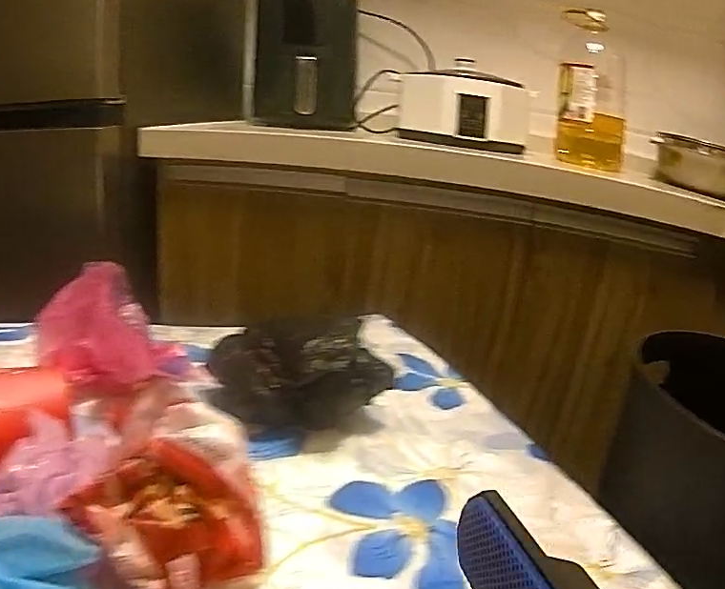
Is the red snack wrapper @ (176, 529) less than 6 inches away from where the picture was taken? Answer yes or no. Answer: no
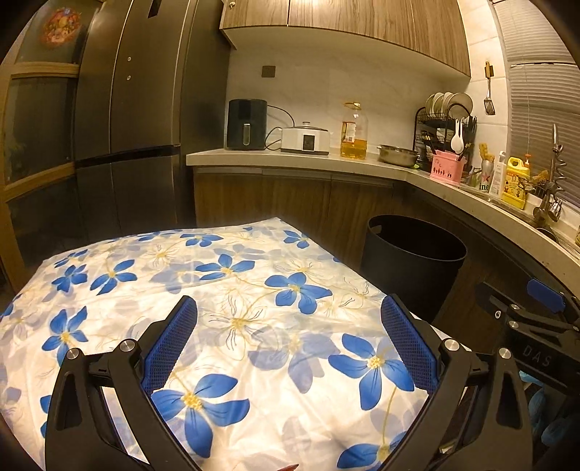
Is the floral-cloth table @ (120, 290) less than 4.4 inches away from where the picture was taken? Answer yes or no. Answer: no
